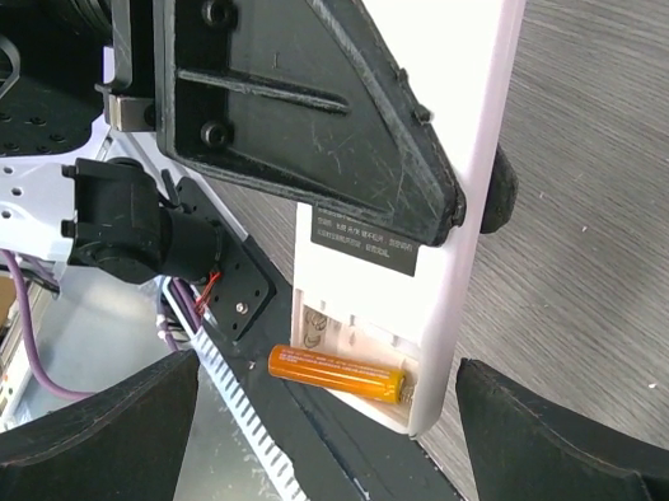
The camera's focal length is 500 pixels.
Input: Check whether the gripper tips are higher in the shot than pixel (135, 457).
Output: Yes
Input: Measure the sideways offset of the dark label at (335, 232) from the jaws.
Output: Right: 0.3 centimetres
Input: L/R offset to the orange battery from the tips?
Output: Right: 0.1 centimetres
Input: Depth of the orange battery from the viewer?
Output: 14.9 centimetres
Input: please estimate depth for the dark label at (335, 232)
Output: 13.7 centimetres
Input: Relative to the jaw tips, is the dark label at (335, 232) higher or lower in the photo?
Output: Higher
